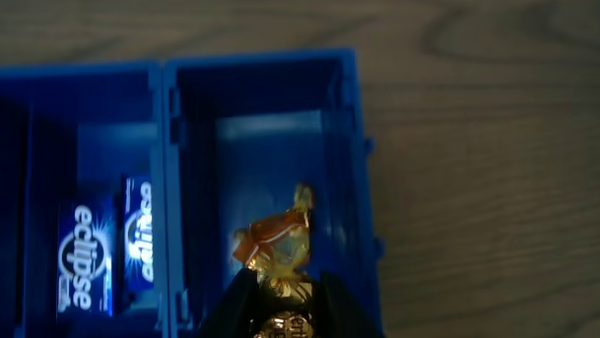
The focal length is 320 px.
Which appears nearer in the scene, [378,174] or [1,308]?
[1,308]

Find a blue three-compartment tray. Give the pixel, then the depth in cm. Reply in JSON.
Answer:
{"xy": [166, 189], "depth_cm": 15.3}

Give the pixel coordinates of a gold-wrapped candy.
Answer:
(277, 248)

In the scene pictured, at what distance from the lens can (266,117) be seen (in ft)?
0.792

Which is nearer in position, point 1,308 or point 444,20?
point 1,308

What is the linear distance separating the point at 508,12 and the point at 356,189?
0.233 meters

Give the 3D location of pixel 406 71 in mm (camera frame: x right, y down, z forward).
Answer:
(85, -78, 258)

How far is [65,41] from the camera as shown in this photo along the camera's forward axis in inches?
9.69

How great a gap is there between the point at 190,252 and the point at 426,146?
0.611 feet

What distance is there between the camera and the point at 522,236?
244 mm

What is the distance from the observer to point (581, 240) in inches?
9.70

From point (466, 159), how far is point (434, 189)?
1.40 inches

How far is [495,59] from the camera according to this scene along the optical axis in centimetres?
26.5

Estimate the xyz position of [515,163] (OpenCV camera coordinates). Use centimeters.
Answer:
(16.8, -0.5, 25.3)

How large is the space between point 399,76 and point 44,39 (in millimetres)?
278

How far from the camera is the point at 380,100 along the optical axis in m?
0.254

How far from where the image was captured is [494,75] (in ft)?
0.861

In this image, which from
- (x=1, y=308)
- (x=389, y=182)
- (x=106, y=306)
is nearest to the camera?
(x=1, y=308)

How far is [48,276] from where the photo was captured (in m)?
0.189
